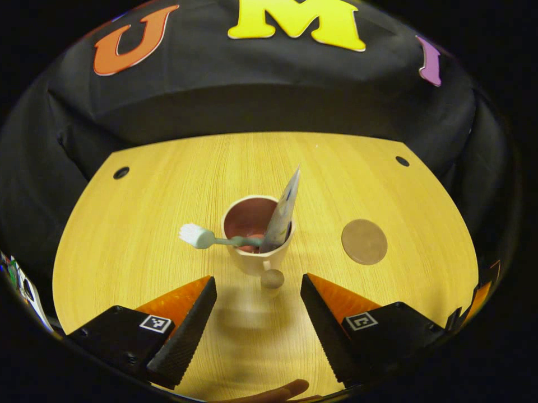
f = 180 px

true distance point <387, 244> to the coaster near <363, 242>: 4.8 cm
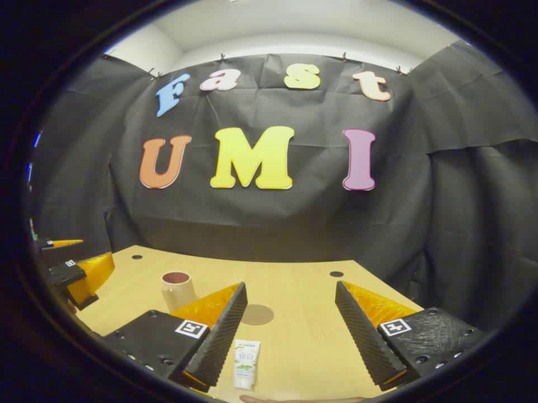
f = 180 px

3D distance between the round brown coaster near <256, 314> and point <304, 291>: 19.2 cm
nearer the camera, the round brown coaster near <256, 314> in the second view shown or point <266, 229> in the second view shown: the round brown coaster near <256, 314> in the second view shown
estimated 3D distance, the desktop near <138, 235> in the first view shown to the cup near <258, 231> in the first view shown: 21.0 cm
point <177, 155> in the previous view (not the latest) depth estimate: 39.6 cm
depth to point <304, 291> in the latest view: 49.8 cm
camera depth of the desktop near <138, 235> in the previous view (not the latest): 24.3 cm
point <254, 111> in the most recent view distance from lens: 77.0 cm
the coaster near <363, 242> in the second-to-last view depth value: 25.0 cm
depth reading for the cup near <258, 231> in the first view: 23.3 cm
